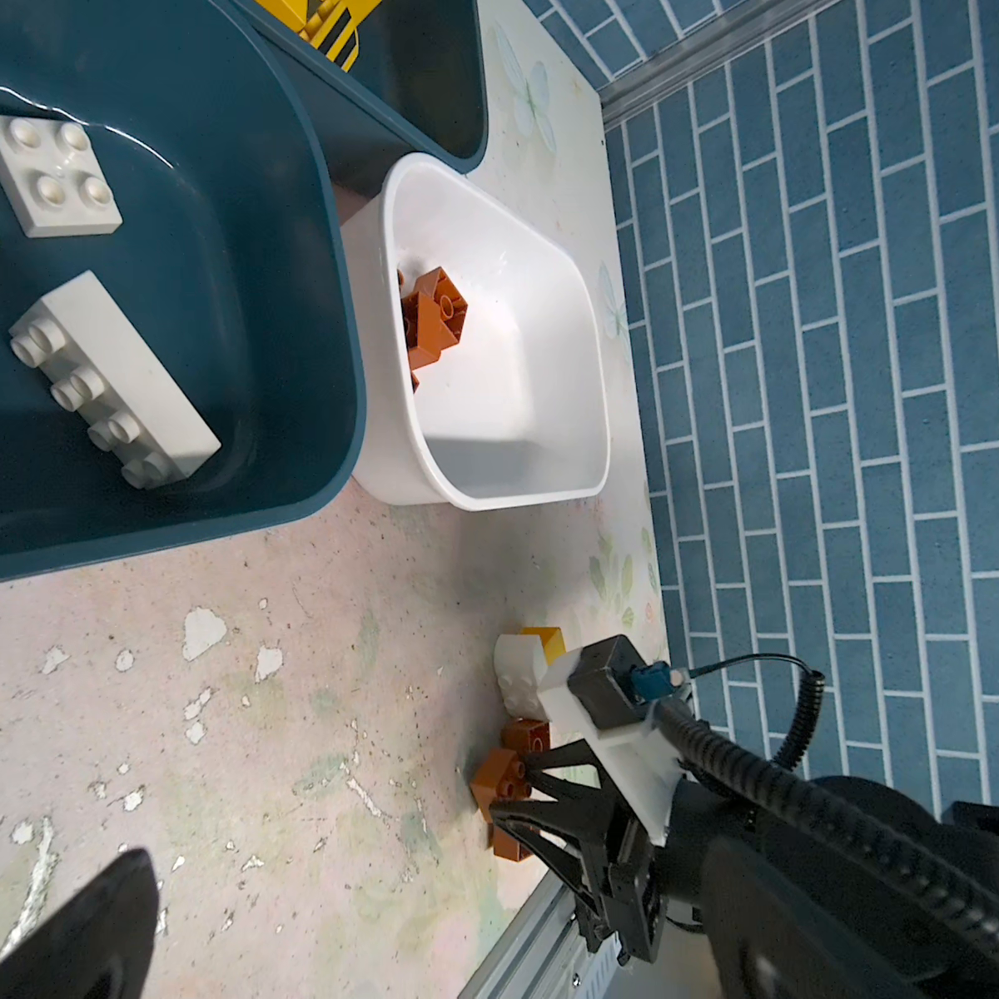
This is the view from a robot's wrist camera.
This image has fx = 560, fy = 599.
Q: Would the white container @ (496, 439) remain out ahead of the end effector after it moves 11 inches forward?
A: yes
Q: The white container @ (496, 439) is to the right of the end effector, true?
A: yes
